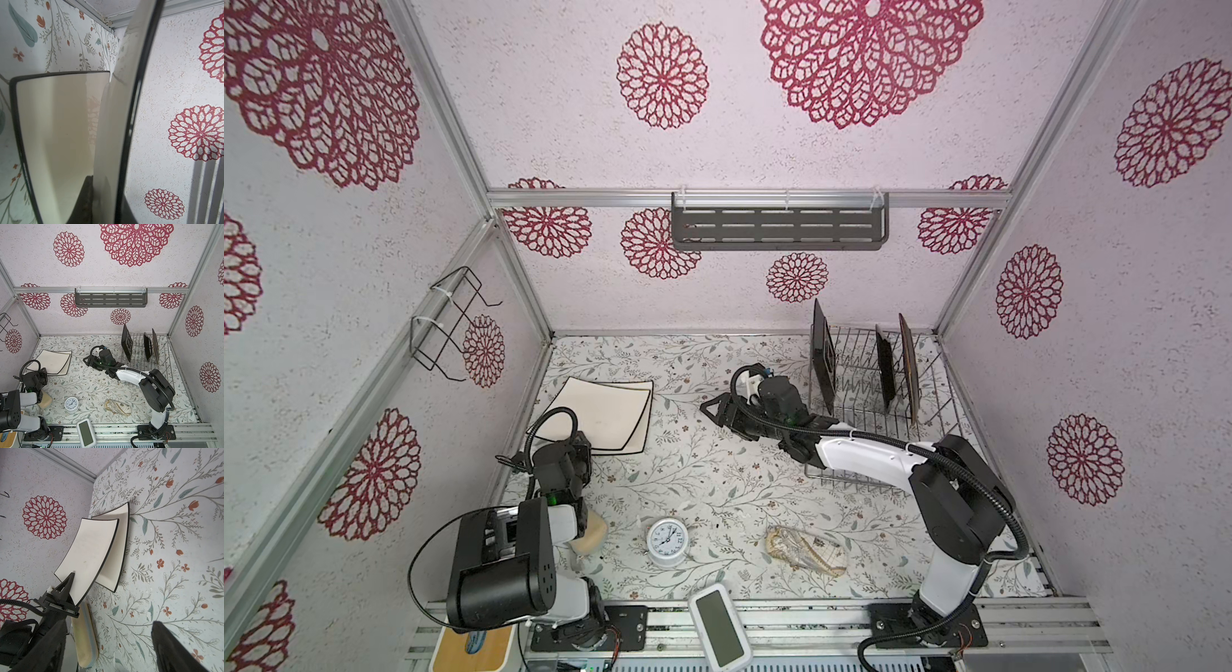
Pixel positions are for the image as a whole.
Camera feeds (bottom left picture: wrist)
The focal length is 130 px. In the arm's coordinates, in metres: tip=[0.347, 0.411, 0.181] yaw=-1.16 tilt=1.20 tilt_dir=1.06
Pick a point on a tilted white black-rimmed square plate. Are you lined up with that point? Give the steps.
Tilted white black-rimmed square plate: at (90, 552)
Where the gripper would land, going straight down: (201, 618)
Offset right in the picture ≈ -0.215 m
Offset up in the picture ≈ 0.154 m
Picture right, in the arm's axes = (cos(yaw), sin(yaw)) = (cos(-1.16), sin(-1.16)) = (0.399, -0.917)
Picture up, in the arm's axes = (-sin(yaw), cos(yaw)) = (0.917, 0.399)
Move = offset right × picture right + offset up × picture up = -0.215 × (0.399, -0.917) + 0.154 × (0.917, 0.399) = (0.055, 0.259) m
New position = tip + move = (0.347, 0.411) + (0.055, 0.259) = (0.402, 0.670) m
Distance to move = √(0.055² + 0.259²) = 0.265 m
Lined up (within 0.02 m)? 0.265 ≥ 0.02, so no
